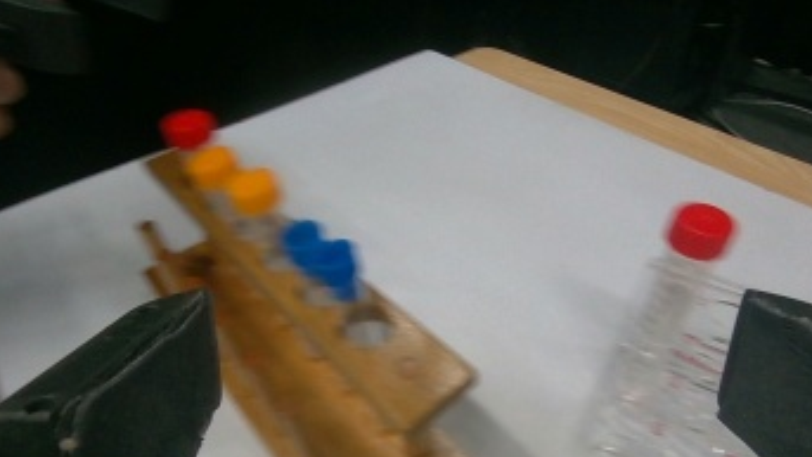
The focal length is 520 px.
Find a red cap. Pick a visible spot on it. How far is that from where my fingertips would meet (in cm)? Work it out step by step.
Where the fingertips would meet: pixel (456, 308), depth ≈ 11.2 cm
Red cap: pixel (699, 230), depth ≈ 17.5 cm
Ahead = object depth - fingertip depth = 17.5 - 11.2 = 6.3 cm
Right of the fingertips ≈ 8.8 cm
Down from the fingertips ≈ -2.3 cm
Distance = sqrt(ahead^2 + right^2 + down^2) = sqrt(6.3^2 + 8.8^2 + (-2.3)^2) = 11.1 cm
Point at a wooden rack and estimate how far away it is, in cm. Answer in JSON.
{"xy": [342, 401], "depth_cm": 26.2}
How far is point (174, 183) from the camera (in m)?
0.287
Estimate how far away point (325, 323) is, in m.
0.208
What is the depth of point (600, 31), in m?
1.445
